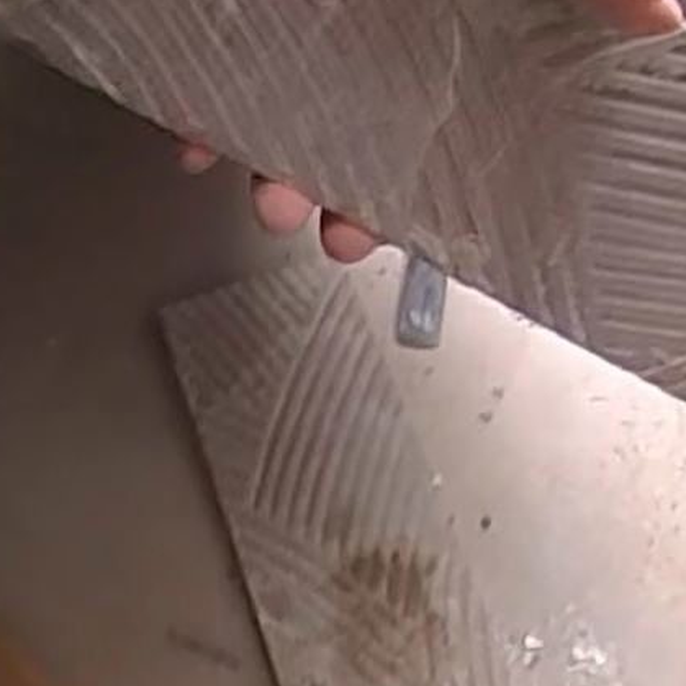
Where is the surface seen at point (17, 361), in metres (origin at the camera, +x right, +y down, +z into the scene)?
(-0.154, 0.008, 0.592)

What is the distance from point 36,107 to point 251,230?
0.442ft

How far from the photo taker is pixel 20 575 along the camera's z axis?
1.837ft

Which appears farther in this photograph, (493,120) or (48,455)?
(48,455)

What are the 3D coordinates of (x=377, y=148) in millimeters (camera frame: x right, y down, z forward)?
(9, -54, 351)

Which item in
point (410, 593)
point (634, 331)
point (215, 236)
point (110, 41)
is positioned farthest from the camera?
point (215, 236)

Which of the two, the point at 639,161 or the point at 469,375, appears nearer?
the point at 639,161

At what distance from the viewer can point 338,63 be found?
0.339 m

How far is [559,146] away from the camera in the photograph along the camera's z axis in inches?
13.81

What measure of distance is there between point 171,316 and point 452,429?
0.145m

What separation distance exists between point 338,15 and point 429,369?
0.307m

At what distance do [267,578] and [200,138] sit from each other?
0.900 ft

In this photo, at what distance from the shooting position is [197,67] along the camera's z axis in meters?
0.338

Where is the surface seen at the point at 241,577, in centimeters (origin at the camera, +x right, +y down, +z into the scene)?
(-4.6, 10.4, 57.3)

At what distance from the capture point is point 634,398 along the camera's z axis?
61.8 cm

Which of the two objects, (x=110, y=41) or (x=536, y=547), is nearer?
(x=110, y=41)

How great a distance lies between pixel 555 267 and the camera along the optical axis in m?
0.369

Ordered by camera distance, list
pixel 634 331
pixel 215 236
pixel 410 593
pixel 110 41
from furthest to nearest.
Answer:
pixel 215 236
pixel 410 593
pixel 634 331
pixel 110 41

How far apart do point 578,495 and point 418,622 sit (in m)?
0.100

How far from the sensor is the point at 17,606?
0.556 meters

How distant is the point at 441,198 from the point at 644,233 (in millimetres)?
60

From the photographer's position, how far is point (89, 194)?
63.6cm

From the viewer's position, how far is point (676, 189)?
0.359 metres
